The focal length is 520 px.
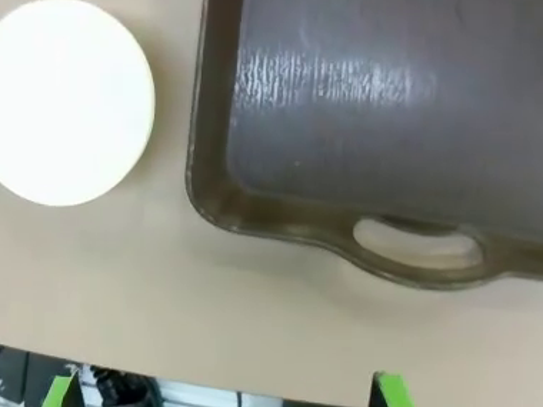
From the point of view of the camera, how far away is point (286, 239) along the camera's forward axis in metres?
0.297

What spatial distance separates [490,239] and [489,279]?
0.032 metres

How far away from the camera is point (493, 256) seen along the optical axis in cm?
30.4

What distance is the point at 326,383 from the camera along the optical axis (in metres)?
0.349

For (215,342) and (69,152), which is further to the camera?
(215,342)

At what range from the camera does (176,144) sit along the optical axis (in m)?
0.314

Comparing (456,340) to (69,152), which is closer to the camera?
(69,152)

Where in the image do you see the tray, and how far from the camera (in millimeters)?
[429,77], 295 millimeters

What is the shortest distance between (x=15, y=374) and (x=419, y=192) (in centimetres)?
46.5

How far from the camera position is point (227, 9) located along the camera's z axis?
0.917 feet

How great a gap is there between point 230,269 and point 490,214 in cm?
17.2

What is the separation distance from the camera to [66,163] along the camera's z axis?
26.7cm

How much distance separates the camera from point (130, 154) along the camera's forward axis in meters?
0.265

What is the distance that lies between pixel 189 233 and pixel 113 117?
9.7 cm

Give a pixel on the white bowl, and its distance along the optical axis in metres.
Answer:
(59, 103), 0.260 metres

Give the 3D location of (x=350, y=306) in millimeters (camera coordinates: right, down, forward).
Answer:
(53, 67, 335)

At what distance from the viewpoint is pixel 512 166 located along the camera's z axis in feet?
1.004

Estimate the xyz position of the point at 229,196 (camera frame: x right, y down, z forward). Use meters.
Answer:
(-0.025, -0.004, 0.308)
